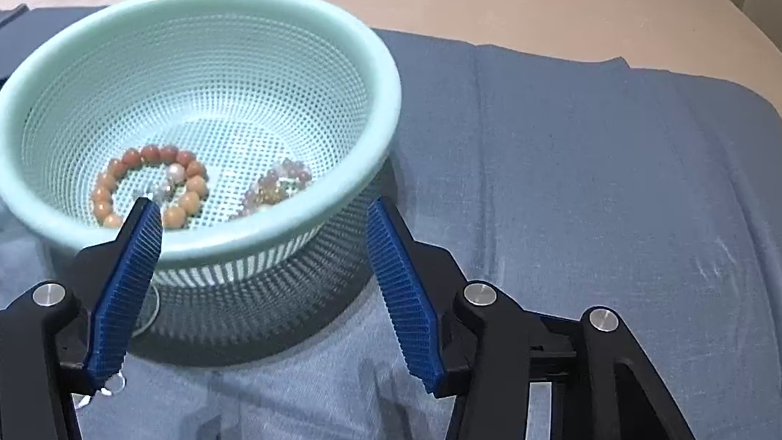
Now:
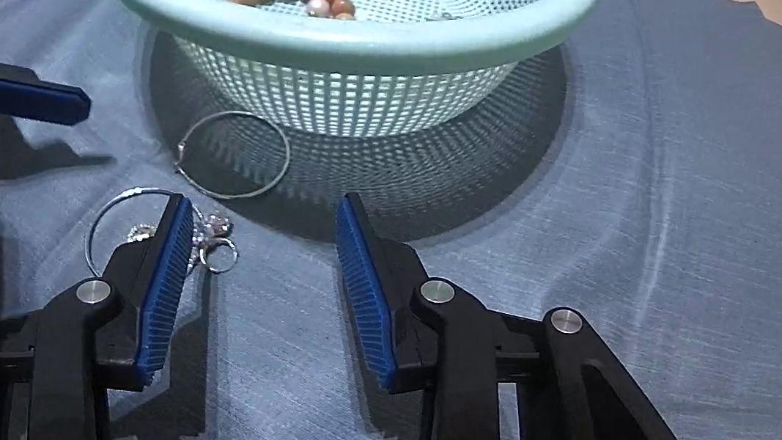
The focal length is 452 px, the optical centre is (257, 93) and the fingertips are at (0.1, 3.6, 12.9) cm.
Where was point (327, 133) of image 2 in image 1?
[180, 287]
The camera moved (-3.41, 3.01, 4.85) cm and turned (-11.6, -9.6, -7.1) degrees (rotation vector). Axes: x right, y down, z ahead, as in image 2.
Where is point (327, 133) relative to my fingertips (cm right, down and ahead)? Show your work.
Same point in image 1: (180, 287)
Lens distortion: too large to triangulate
Estimated depth ≈ 15.7 cm
Right of the camera = (x − centre x) × depth ÷ focal length = (327 − 257) × 15.7 ÷ 452 = 2.4 cm
Down from the camera = (y − centre y) × depth ÷ focal length = (133 − 93) × 15.7 ÷ 452 = 1.4 cm
Offset = (right, down, depth) − fingertips = (2.4, 1.4, 15.7) − (0.1, 3.6, 12.9) = (2.3, -2.2, 2.8) cm
Between the fingers? no
